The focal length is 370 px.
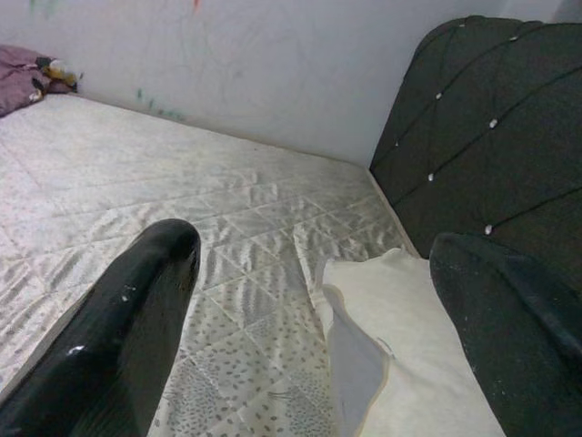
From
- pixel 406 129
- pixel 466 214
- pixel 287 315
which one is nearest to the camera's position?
pixel 287 315

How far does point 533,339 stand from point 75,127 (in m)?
1.179

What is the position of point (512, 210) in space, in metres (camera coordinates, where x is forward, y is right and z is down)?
(0.666, 0.399, -0.011)

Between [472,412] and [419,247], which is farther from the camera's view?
[419,247]

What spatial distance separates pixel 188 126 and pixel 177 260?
4.098 feet

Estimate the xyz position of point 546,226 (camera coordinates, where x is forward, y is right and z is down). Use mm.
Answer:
(590, 410, 15)

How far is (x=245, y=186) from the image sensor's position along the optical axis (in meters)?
0.989

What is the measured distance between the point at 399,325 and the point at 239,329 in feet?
0.812

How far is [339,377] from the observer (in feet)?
1.577

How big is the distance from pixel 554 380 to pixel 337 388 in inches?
18.15

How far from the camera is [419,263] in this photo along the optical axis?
626 mm

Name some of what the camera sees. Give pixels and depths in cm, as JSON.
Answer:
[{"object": "dark tufted headboard", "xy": [492, 137], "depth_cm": 75.5}, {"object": "cream pillow", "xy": [408, 347], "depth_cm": 44.1}, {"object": "quilted white mattress", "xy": [182, 201], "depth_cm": 83.9}]

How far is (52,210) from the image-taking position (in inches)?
27.10

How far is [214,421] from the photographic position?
1.464 feet

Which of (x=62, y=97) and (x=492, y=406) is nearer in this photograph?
(x=492, y=406)

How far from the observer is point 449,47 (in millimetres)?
990

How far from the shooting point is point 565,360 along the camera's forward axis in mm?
58

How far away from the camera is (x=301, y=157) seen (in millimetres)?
1277
